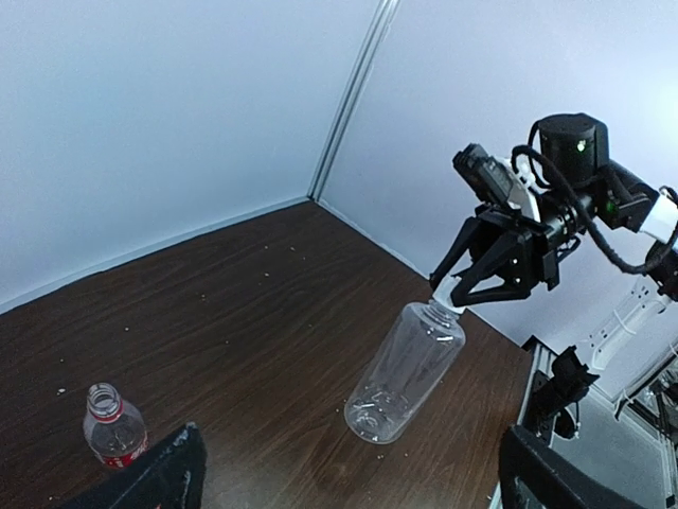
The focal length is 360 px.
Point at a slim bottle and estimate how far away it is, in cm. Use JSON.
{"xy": [425, 341], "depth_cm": 30.2}
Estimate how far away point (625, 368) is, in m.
0.673
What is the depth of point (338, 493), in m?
0.381
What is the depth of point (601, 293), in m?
0.685
